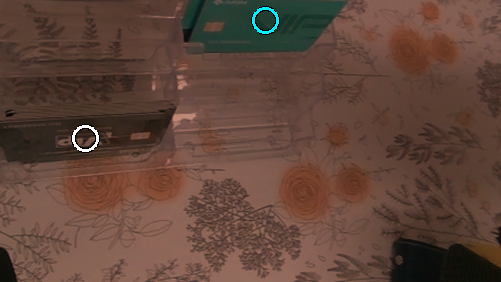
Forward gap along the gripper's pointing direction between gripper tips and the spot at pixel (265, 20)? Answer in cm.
18.1
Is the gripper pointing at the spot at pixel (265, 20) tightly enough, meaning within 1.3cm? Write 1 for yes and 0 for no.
0
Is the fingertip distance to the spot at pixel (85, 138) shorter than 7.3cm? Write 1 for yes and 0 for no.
0
